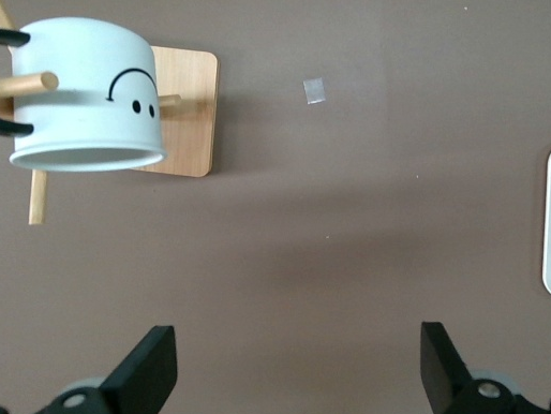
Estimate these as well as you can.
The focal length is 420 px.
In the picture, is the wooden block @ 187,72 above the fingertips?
yes

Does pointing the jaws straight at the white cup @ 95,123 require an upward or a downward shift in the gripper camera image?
up

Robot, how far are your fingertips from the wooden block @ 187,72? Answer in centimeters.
44.3 cm

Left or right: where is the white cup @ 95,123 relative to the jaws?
left

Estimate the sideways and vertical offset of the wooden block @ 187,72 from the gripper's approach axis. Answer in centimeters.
16.8 cm left, 16.2 cm up

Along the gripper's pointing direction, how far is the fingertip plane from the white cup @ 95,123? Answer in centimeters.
9.9 cm

